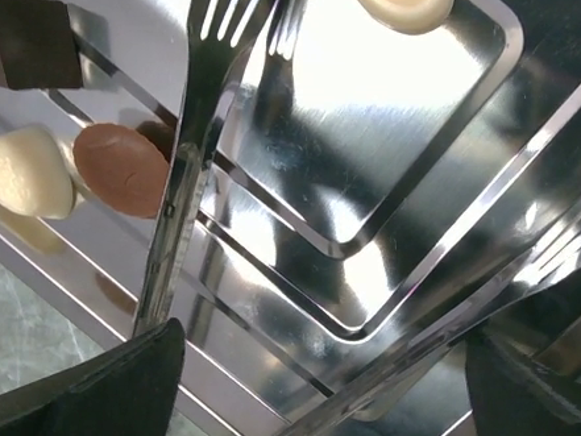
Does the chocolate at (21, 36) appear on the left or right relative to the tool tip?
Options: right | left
left
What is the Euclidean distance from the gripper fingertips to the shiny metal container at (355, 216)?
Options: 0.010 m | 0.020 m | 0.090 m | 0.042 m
0.042 m
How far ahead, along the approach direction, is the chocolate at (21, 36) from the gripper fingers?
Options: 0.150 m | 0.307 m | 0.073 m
0.073 m
